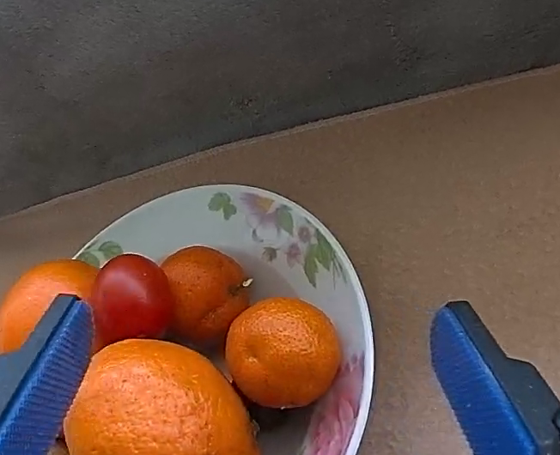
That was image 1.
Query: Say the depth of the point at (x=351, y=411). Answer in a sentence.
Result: The depth is 0.154 meters.
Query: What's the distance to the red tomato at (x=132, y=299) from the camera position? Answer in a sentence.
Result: The camera is 0.179 meters from the red tomato at (x=132, y=299).
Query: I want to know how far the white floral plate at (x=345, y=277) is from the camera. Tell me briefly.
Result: 0.180 meters.
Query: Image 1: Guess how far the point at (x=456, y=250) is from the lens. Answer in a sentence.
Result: It's about 0.196 meters away.
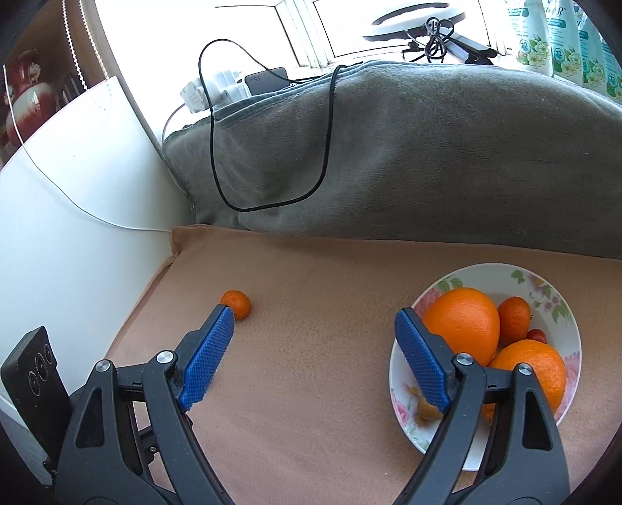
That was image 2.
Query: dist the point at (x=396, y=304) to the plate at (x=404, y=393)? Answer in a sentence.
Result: It comes to 0.095 meters.
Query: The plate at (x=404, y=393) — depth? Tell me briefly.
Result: About 0.141 meters.
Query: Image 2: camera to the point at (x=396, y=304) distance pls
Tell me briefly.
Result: About 0.220 meters from the camera.
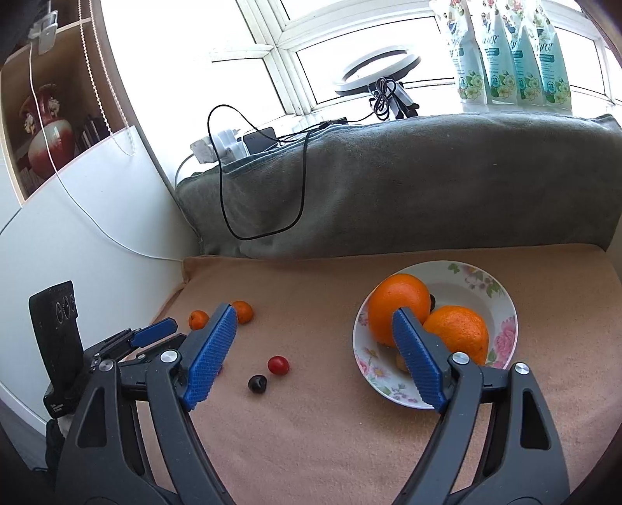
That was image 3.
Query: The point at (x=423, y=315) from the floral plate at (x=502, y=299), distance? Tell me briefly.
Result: Estimated: 0.099 meters.
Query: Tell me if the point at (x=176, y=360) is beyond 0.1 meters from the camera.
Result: no
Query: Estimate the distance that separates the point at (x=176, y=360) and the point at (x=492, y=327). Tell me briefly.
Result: Somewhere around 0.263 meters.
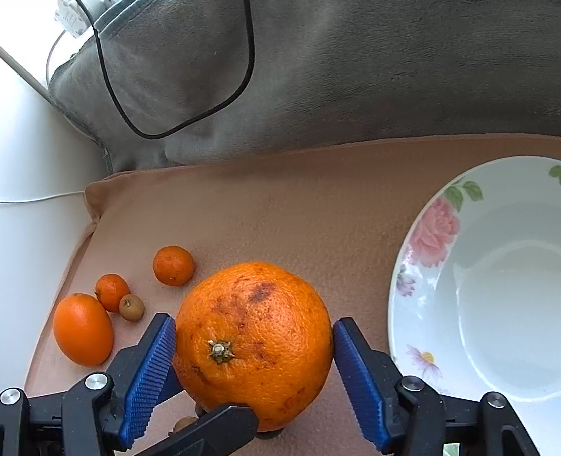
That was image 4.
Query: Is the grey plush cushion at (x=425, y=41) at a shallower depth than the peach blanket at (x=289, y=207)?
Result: yes
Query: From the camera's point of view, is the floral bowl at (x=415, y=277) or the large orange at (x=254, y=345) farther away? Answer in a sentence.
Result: That would be the floral bowl.
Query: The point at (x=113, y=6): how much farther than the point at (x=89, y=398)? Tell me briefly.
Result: 0.108 meters more distance.
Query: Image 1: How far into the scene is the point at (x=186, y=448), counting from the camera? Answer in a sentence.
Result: I'd estimate 0.136 meters.
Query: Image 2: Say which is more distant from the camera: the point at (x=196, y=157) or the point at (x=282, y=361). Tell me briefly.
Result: Farther: the point at (x=196, y=157)
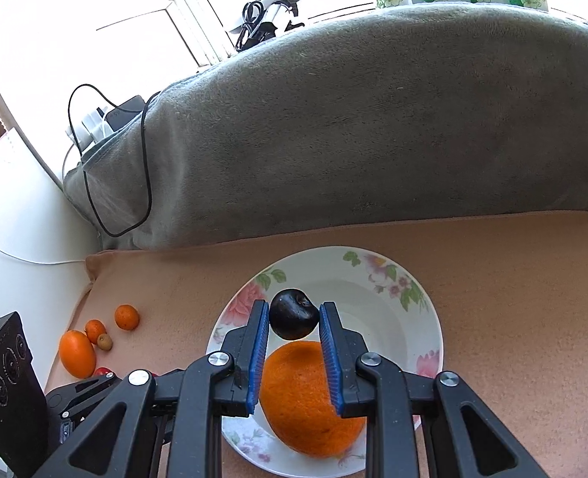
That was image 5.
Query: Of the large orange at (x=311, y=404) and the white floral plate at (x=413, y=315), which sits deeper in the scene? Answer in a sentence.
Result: I'd go with the white floral plate.
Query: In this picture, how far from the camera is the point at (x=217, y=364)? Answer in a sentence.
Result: I'd say 0.073 meters.
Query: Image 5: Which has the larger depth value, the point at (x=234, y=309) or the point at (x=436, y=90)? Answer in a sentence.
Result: The point at (x=234, y=309) is further.
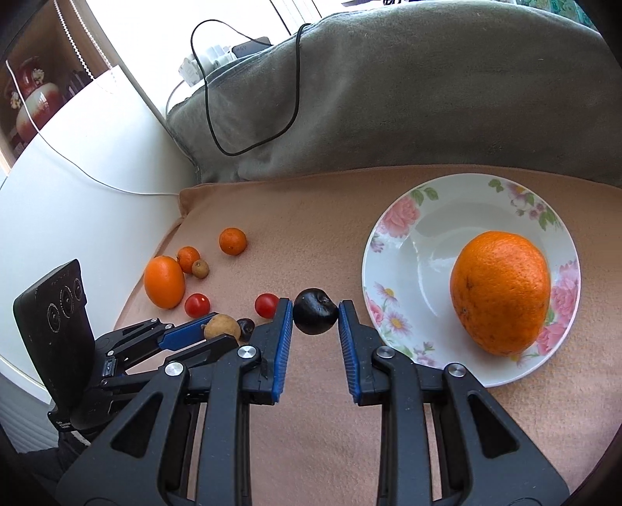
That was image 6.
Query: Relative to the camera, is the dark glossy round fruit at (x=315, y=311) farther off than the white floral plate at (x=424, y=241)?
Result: no
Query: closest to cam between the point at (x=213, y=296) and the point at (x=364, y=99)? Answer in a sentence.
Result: The point at (x=364, y=99) is nearer the lens.
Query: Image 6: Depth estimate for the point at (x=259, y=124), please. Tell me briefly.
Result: Close to 0.276 meters.
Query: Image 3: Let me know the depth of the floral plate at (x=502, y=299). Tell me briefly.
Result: Roughly 0.190 meters.
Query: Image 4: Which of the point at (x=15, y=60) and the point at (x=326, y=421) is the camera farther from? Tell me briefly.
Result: The point at (x=15, y=60).
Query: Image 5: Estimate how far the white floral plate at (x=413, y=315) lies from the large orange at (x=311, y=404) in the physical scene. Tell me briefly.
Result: Roughly 0.093 meters in a straight line.
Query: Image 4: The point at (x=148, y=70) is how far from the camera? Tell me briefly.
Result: Roughly 0.217 meters from the viewpoint.
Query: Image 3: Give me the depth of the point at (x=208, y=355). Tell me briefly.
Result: Roughly 0.078 meters.
